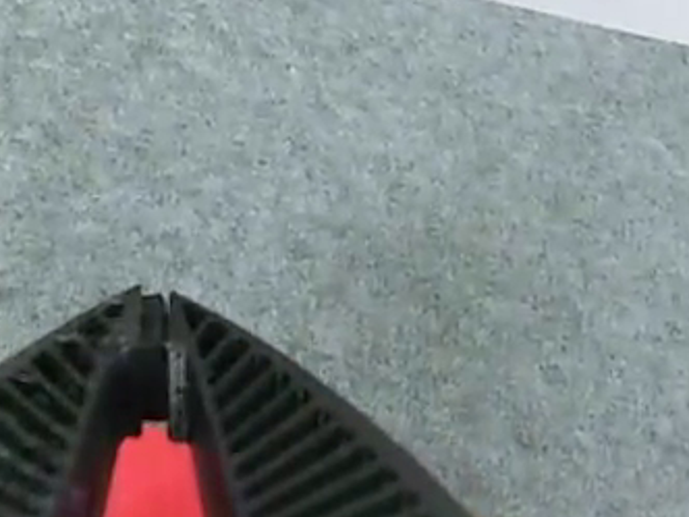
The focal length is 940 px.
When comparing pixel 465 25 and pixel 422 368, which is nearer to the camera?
pixel 422 368

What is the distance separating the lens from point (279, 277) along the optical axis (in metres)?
0.34

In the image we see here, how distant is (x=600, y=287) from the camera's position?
0.39 meters

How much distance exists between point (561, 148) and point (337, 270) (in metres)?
0.12

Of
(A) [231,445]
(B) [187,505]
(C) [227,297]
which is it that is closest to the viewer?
(A) [231,445]

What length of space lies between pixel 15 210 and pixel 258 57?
114mm

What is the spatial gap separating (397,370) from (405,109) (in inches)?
4.14

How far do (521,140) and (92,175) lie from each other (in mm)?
178

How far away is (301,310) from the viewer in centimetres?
33.7

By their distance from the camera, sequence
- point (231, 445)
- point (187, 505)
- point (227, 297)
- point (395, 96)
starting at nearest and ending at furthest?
1. point (231, 445)
2. point (187, 505)
3. point (227, 297)
4. point (395, 96)

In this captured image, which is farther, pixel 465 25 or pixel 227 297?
pixel 465 25

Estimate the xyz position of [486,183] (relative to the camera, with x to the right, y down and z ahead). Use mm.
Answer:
(56, -30, 383)

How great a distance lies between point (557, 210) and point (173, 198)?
0.16 m

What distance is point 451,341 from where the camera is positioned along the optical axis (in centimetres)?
35.7

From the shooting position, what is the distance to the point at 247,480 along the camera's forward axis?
103 millimetres

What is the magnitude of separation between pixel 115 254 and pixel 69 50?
0.260 ft

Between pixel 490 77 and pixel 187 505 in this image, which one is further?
pixel 490 77

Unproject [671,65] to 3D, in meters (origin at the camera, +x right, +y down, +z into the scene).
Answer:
(0.145, -0.087, 0.441)

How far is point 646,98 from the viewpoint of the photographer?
42.9 cm

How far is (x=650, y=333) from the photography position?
1.286 feet

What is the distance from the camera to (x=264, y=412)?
4.52 inches

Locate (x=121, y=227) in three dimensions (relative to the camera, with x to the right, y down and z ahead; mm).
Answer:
(-77, -10, 319)

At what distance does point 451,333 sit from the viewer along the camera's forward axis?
0.36 m
